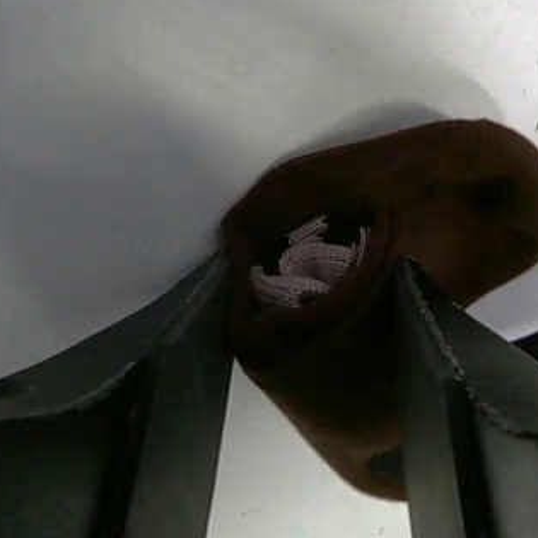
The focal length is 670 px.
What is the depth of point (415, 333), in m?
0.101
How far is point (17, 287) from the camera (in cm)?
12.3
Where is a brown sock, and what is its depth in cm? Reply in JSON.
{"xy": [458, 197], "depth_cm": 16.1}
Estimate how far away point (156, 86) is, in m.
0.123
